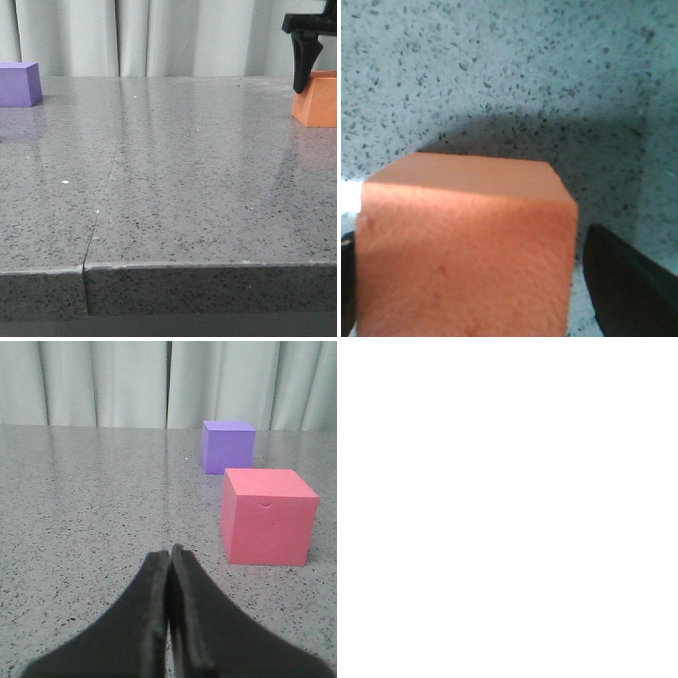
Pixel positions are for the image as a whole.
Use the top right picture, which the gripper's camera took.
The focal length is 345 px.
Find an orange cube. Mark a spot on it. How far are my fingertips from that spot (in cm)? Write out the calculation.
Where the fingertips would meet: pixel (482, 255), depth ≈ 11.7 cm
Orange cube: pixel (466, 245), depth ≈ 9.4 cm
Ahead = object depth - fingertip depth = 9.4 - 11.7 = -2.3 cm
Right of the fingertips ≈ -0.5 cm
Down from the fingertips ≈ -0.9 cm
Total distance = √(ahead² + right² + down²) = √((-2.3)² + (-0.5)² + (-0.9)²) = 2.5 cm
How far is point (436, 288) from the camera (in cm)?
9.6
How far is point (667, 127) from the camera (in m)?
0.147
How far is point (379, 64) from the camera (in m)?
0.152
